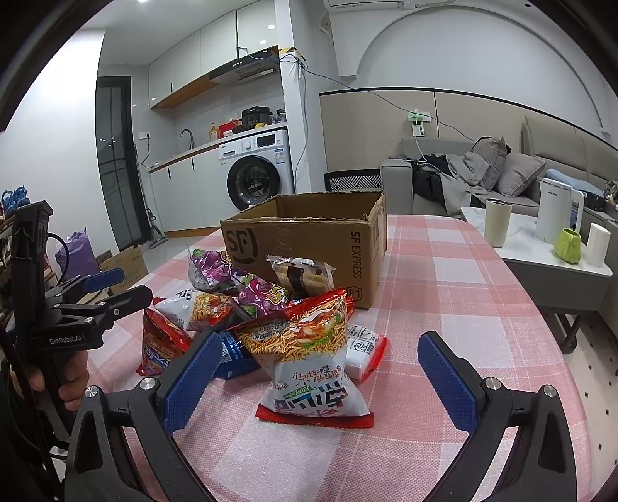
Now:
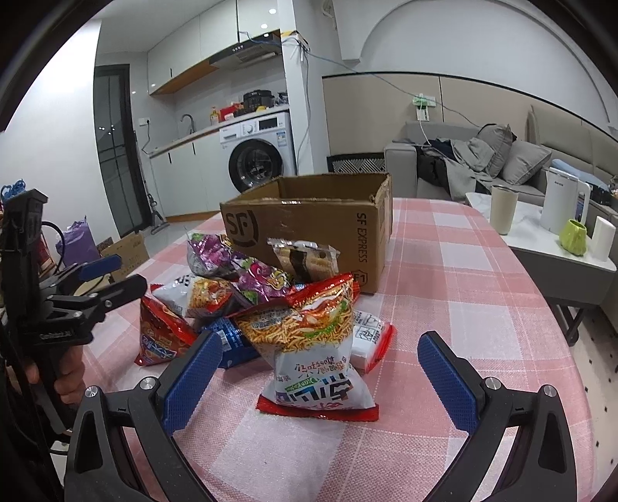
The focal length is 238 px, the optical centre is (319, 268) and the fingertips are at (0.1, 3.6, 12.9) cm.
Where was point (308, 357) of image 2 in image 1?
[305, 365]
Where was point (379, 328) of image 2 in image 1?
[373, 340]
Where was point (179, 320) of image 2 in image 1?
[180, 332]
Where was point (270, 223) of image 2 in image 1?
[269, 241]
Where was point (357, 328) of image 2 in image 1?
[352, 340]
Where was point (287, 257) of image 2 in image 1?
[285, 273]
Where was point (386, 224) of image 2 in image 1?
[380, 241]
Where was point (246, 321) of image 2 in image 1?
[246, 333]
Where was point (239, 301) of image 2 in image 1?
[239, 315]
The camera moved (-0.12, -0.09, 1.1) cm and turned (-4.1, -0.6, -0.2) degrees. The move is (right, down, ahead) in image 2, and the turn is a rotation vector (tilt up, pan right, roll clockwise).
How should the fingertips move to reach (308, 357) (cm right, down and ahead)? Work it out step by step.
Match in image 1: (305, 365)
Lens distortion: too large to triangulate
Depth ~ 12.3 cm
Right of the camera ~ -0.6 cm
Down from the camera ~ 4.8 cm
Offset = (right, down, depth) - fingertips = (-0.6, 4.8, 12.3) - (0.1, 3.6, 12.9) = (-0.7, 1.2, -0.6) cm
Is that point where the fingertips would close? yes
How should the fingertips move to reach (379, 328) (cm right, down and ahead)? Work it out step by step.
Match in image 1: (373, 340)
Lens distortion: small
Corrected for the turn = (373, 340) rotated by (4.1, 0.6, 0.2) degrees = (374, 322)
Disparity in y = 322 - 328 = -6 px, too small to triangulate
Depth ~ 18.6 cm
Right of the camera ~ 4.9 cm
Down from the camera ~ 4.9 cm
Offset = (right, down, depth) - fingertips = (4.9, 4.9, 18.6) - (0.1, 3.6, 12.9) = (4.8, 1.3, 5.7) cm
Is that point where the fingertips would close? no
